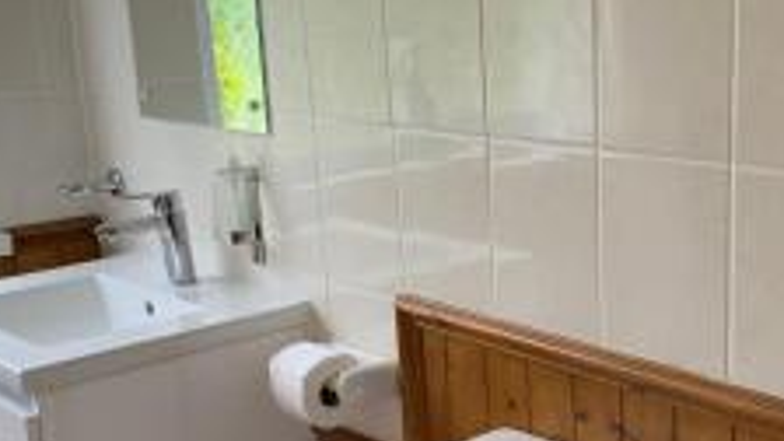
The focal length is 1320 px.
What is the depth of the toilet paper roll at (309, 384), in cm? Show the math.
Edges: (267, 364), (360, 364)
True size ≈ 13.3 cm
Apparent size = 360 − 267 = 93 px
Distance from the camera = focal length × true size ÷ apparent size = 1320 × 13.3 ÷ 93 = 188.8 cm
